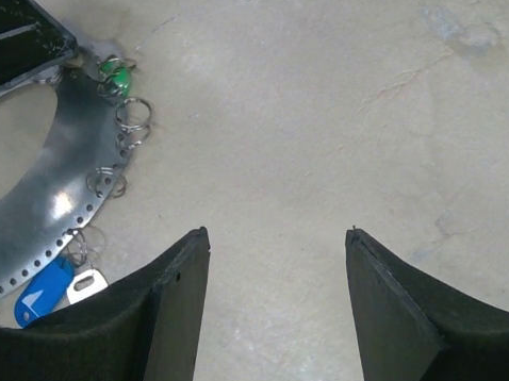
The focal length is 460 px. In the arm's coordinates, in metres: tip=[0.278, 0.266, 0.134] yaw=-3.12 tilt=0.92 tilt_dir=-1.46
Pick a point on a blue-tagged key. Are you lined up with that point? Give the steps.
Blue-tagged key: pixel (47, 287)
Where the gripper would land if lowered vertically: (303, 214)
Error right in the picture ≈ -0.154 m
Error up in the picture ≈ -0.044 m
Picture right, in the arm's axes = (cos(yaw), sin(yaw)) = (cos(-3.12), sin(-3.12)) = (-1.000, -0.022)
Picture up, in the arm's axes = (-sin(yaw), cos(yaw)) = (0.022, -1.000)
Move = error right × picture right + error up × picture up = -0.154 × (-1.000, -0.022) + (-0.044) × (0.022, -1.000) = (0.153, 0.047) m
New position = tip + move = (0.278, 0.266) + (0.153, 0.047) = (0.431, 0.313) m
Distance to move = √(0.153² + 0.047²) = 0.160 m
Lined up (within 0.02 m)? 0.160 ≥ 0.02, so no
